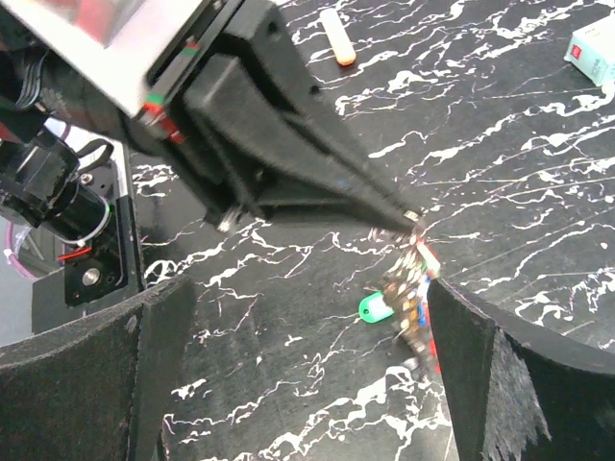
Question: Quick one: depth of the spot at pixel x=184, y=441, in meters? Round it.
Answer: It's roughly 0.36 m from the lens.

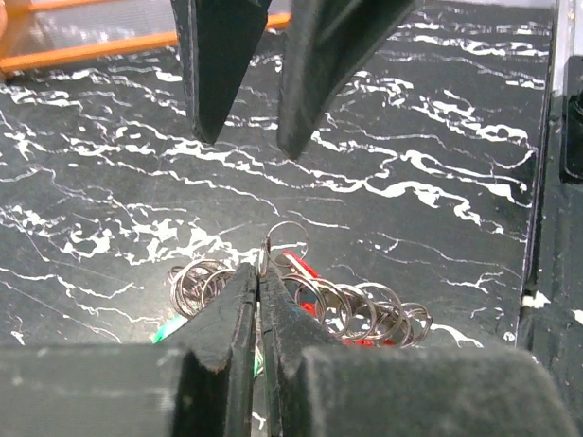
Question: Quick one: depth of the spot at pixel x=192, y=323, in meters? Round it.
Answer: It's roughly 0.09 m from the lens.

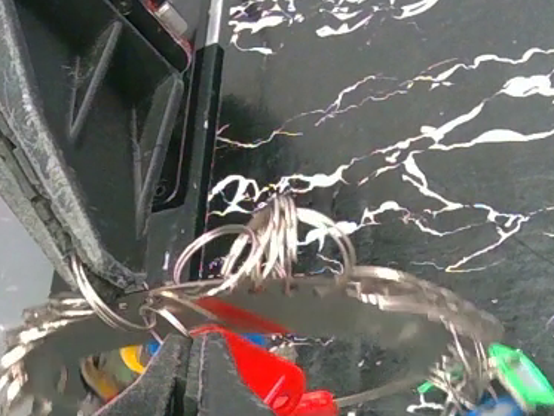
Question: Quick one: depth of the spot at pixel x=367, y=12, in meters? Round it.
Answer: It's roughly 0.40 m from the lens.

